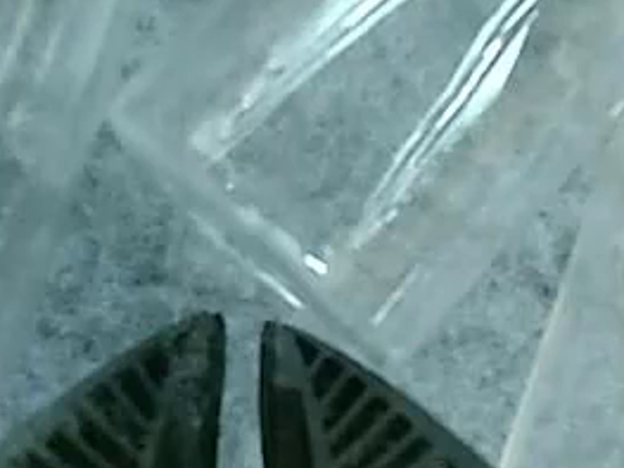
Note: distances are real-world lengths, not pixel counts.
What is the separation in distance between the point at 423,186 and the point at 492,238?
11 mm

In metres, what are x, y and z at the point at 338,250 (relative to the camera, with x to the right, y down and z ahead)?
(0.003, 0.002, 0.135)

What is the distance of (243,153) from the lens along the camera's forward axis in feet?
0.441

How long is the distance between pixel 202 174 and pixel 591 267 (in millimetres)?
52

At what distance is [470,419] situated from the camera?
0.449 ft

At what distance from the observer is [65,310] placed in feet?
0.433

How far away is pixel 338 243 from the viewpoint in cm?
13.5

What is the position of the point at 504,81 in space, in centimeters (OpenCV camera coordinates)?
(2.5, -2.0, 13.8)

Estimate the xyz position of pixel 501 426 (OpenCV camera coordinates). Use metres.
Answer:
(0.024, 0.024, 0.137)

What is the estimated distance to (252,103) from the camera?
0.442ft

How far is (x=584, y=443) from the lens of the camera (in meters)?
0.138

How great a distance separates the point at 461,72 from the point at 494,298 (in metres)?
0.029

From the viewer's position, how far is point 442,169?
13.7cm

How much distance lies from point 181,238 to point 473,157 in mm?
39

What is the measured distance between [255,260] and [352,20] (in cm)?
3.3

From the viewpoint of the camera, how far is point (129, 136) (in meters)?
0.134

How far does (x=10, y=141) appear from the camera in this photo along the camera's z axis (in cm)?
13.2
